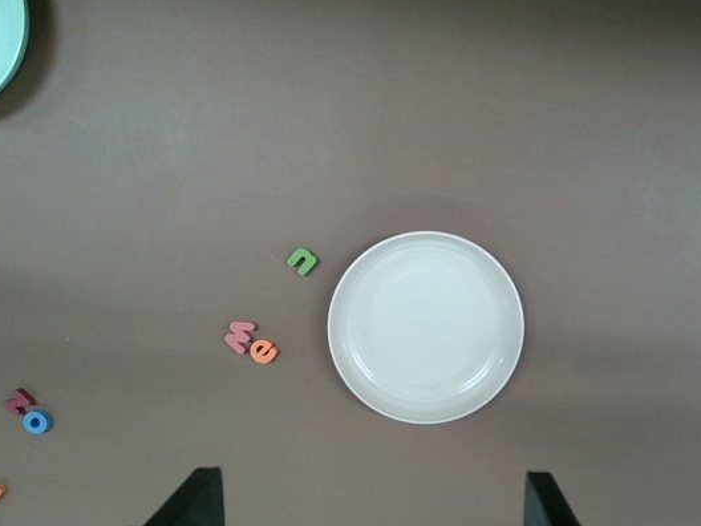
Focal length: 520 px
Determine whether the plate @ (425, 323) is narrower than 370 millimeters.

Yes.

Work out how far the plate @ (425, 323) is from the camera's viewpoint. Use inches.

21.1 inches.

